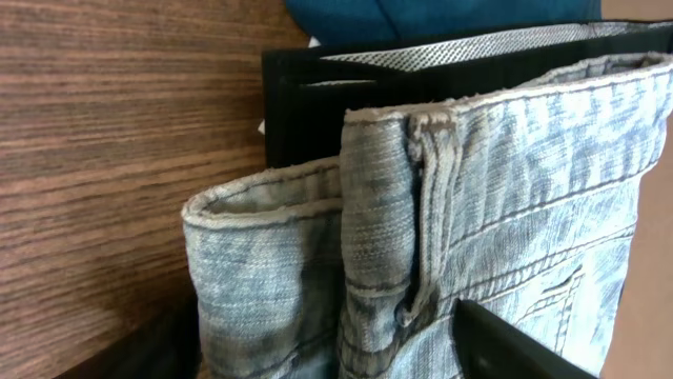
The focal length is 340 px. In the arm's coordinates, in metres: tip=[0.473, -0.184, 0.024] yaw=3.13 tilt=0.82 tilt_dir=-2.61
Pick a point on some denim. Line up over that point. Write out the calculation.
Denim: at (470, 201)
Spot straight below the gripper: (332, 313)
Error right in the picture ≈ 0.025 m
Error up in the picture ≈ 0.031 m
Picture right, in the arm's axes = (cos(yaw), sin(yaw)) = (cos(3.13), sin(3.13)) = (-1.000, 0.012)
Picture up, in the arm's axes = (-sin(yaw), cos(yaw)) = (-0.012, -1.000)
Move = error right × picture right + error up × picture up = 0.025 × (-1.000, 0.012) + 0.031 × (-0.012, -1.000) = (-0.025, -0.031) m
Goal = tip + move = (0.473, -0.184) + (-0.025, -0.031) = (0.448, -0.215) m
Distance to move = √((-0.025)² + (-0.031)²) = 0.040 m
Lined up before moving (within 0.02 m)? 0.040 ≥ 0.02, so no
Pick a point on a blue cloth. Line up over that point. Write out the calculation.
Blue cloth: at (344, 21)
Spot straight below the gripper: (332, 313)
Error right in the picture ≈ 0.015 m
Error up in the picture ≈ 0.088 m
Picture right, in the arm's axes = (cos(yaw), sin(yaw)) = (cos(3.13), sin(3.13)) = (-1.000, 0.012)
Picture up, in the arm's axes = (-sin(yaw), cos(yaw)) = (-0.012, -1.000)
Move = error right × picture right + error up × picture up = 0.015 × (-1.000, 0.012) + 0.088 × (-0.012, -1.000) = (-0.016, -0.088) m
Goal = tip + move = (0.473, -0.184) + (-0.016, -0.088) = (0.457, -0.272) m
Distance to move = √((-0.016)² + (-0.088)²) = 0.089 m
Lined up before moving (within 0.02 m)? 0.089 ≥ 0.02, so no
